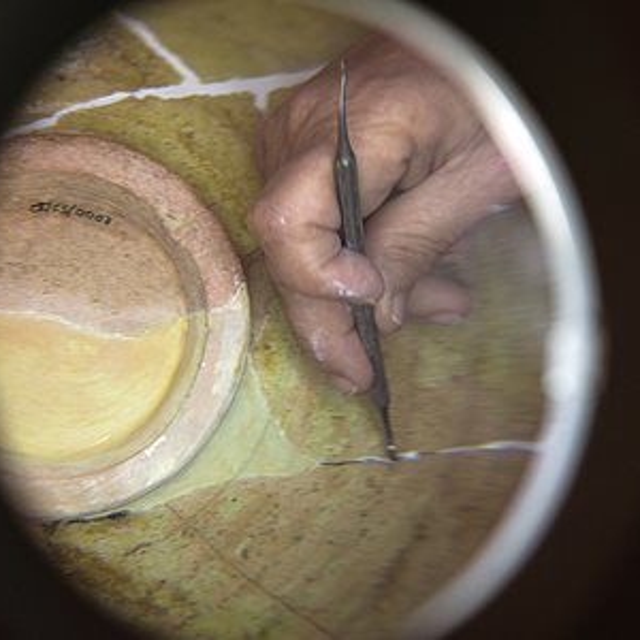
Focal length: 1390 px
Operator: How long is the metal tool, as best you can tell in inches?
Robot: Somewhere around 6.1 in.
